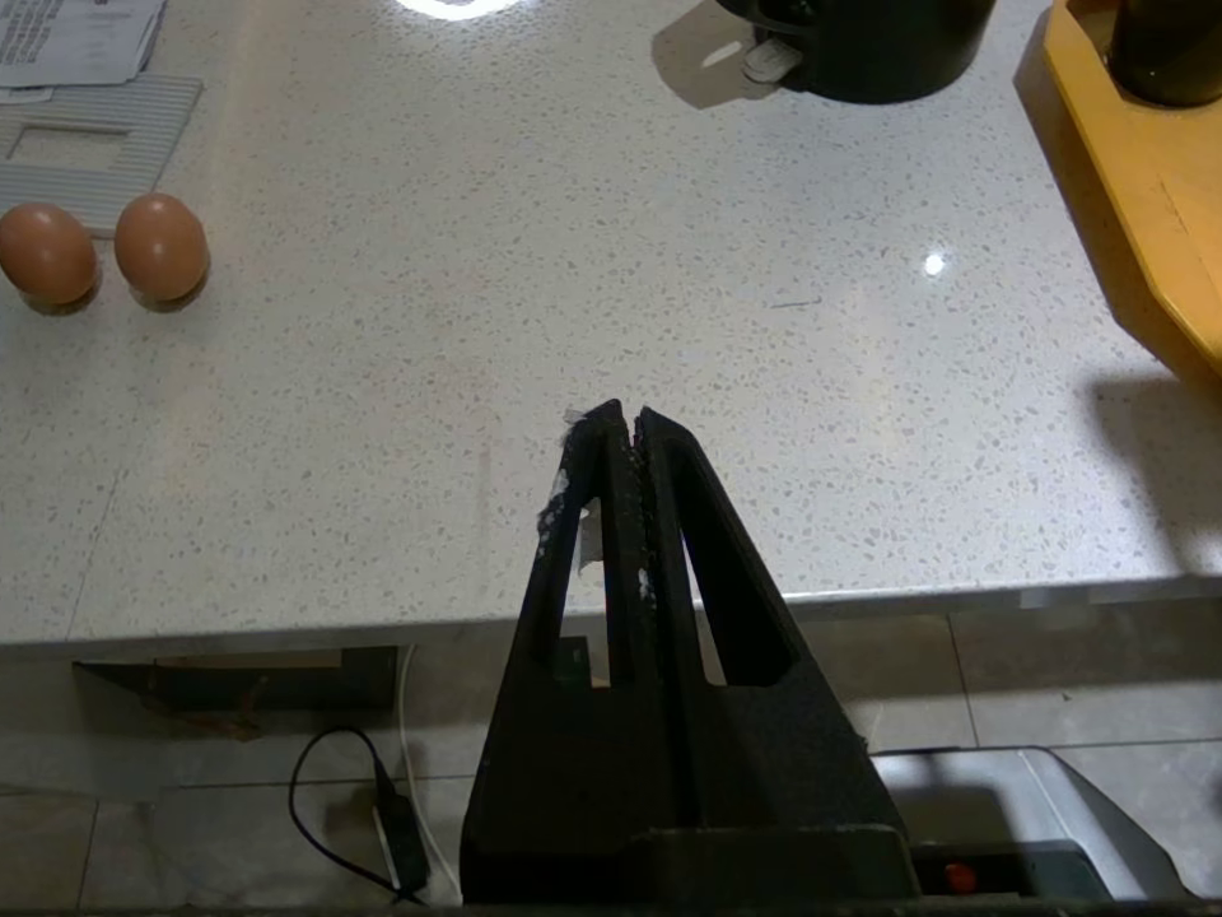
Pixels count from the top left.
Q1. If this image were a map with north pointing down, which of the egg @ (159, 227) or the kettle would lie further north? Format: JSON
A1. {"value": "the egg"}

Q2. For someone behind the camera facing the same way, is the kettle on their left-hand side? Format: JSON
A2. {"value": "no"}

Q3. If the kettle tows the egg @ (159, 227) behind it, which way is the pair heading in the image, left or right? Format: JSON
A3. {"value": "right"}

